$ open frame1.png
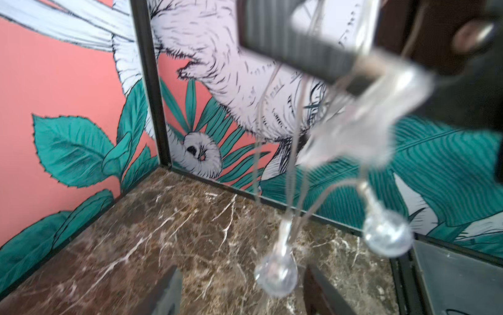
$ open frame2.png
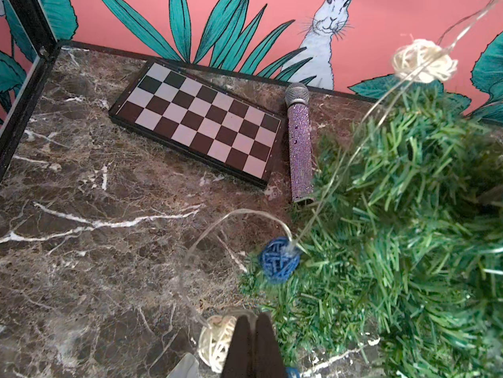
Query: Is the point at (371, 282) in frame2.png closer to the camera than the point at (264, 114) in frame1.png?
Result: Yes
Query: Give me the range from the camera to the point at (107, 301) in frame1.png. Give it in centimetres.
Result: 38.4 cm
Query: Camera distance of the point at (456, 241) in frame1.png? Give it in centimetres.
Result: 55.1 cm
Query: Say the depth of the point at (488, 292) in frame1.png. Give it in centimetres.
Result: 46.6 cm
